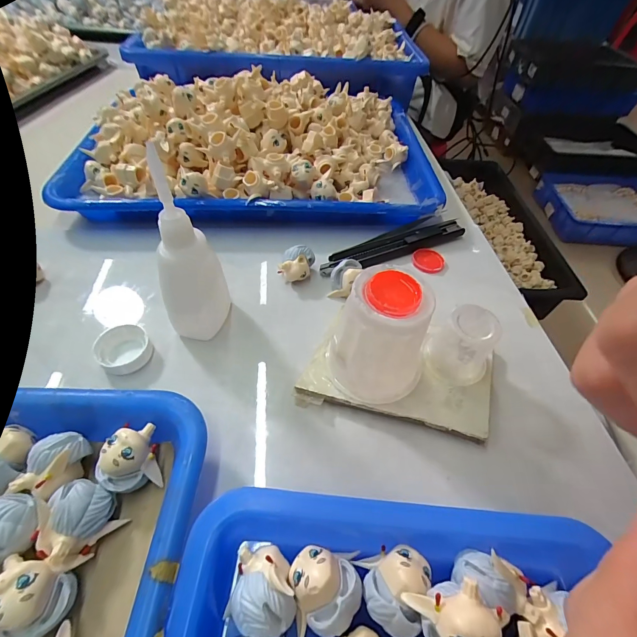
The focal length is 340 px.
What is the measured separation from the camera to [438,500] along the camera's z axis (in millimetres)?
172

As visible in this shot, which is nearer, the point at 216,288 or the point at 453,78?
the point at 216,288

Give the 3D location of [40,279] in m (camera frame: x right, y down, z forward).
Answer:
(-0.201, -0.028, 0.246)

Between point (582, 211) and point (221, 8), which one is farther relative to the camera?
point (582, 211)

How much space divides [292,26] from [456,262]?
43.0 cm

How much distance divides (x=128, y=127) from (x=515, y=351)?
36.7 centimetres

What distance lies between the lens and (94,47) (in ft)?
1.68

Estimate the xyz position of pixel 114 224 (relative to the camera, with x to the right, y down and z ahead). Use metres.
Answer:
(-0.172, -0.080, 0.287)

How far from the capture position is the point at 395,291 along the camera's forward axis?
0.535 feet

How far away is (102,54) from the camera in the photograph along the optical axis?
0.50 metres

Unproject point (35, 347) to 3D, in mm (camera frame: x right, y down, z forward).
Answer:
(-176, 18, 211)

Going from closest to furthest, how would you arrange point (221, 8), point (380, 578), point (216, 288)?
point (380, 578) < point (216, 288) < point (221, 8)

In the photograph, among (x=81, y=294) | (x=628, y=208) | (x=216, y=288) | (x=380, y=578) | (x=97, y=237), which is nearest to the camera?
(x=380, y=578)

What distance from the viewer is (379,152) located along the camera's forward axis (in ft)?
1.11

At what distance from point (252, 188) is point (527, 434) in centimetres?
25.2

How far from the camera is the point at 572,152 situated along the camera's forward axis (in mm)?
1780

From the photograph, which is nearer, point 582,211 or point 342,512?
point 342,512

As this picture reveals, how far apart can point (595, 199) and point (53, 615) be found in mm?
2272

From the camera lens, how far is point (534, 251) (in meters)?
0.67

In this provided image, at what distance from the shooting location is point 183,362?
211mm

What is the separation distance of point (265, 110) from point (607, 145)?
231.0 cm

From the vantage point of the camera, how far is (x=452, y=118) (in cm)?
96.9

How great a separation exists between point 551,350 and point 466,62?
2.746ft
